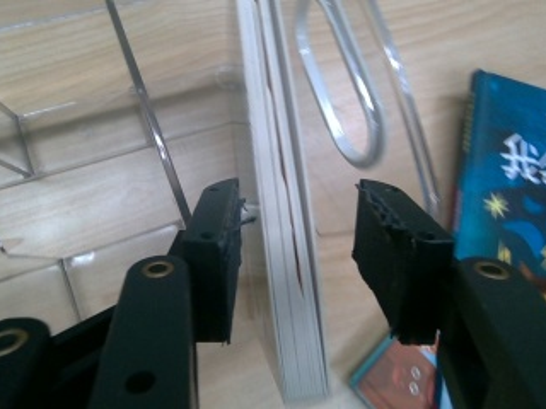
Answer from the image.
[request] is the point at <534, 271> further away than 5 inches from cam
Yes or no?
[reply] yes
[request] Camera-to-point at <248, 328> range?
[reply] 9.8 inches
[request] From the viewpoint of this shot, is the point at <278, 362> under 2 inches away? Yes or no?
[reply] no
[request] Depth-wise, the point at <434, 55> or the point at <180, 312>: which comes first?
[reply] the point at <180, 312>
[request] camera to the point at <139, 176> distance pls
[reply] 9.7 inches
